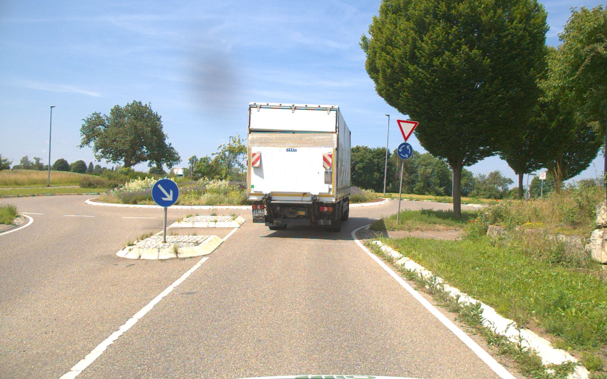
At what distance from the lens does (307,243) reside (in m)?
13.1

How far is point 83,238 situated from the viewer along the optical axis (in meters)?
13.8

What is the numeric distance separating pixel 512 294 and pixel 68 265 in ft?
25.0

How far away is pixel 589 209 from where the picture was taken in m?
9.48

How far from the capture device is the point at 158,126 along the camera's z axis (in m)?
76.8

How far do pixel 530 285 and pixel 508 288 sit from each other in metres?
0.39

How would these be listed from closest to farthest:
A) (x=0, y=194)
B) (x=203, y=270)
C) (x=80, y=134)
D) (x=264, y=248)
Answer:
(x=203, y=270) < (x=264, y=248) < (x=0, y=194) < (x=80, y=134)

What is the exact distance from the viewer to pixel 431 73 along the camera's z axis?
20011mm

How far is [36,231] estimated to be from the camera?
15300 mm

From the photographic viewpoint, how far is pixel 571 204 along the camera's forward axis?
10.5 meters

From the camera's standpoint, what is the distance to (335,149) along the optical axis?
1403cm

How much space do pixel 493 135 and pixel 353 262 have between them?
36.4 feet

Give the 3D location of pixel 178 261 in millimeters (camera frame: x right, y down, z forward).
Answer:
(-2558, 1408, 10015)

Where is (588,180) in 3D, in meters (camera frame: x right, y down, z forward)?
(5.64, -0.12, 10.28)

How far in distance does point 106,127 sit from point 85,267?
7261 centimetres

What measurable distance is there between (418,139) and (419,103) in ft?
6.47

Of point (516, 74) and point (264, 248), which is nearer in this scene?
point (264, 248)

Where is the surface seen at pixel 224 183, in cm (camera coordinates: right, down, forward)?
(-509, -18, 3100)

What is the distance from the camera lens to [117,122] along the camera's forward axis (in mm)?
77357

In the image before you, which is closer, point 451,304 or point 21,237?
point 451,304

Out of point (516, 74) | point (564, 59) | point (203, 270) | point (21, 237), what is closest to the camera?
point (203, 270)

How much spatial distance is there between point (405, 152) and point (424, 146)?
85.4 inches

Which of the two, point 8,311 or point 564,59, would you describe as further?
point 564,59
